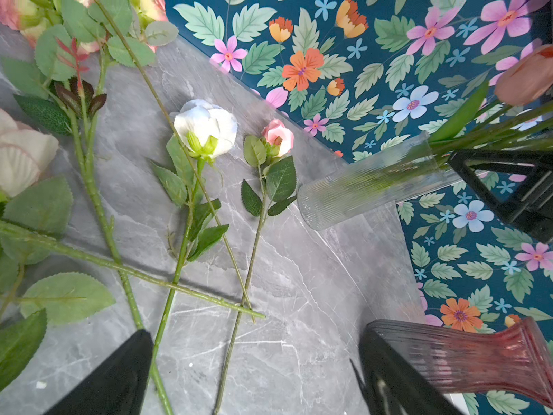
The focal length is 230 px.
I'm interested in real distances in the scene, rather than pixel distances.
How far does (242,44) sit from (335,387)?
0.52 m

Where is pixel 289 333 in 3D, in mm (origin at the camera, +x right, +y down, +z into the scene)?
(15, 157, 309)

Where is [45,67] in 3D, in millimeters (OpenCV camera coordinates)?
(-197, -112, 183)

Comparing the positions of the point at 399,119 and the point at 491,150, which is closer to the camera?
the point at 491,150

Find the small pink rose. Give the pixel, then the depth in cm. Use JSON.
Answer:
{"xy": [278, 134], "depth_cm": 37.1}

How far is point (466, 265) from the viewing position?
2.344 ft

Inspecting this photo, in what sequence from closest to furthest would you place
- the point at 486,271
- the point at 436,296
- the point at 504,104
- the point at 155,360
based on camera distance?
the point at 155,360
the point at 504,104
the point at 486,271
the point at 436,296

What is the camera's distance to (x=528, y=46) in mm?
431

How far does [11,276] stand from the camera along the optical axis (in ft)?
0.46

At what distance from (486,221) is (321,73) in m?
0.63

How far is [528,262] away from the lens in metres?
0.63

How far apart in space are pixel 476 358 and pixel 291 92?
493 mm

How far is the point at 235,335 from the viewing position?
0.813ft

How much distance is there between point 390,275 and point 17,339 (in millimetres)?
658

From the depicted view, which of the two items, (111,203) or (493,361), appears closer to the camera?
(111,203)

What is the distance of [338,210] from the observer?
1.306 feet

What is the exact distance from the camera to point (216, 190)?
0.981ft

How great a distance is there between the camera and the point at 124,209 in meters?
0.21
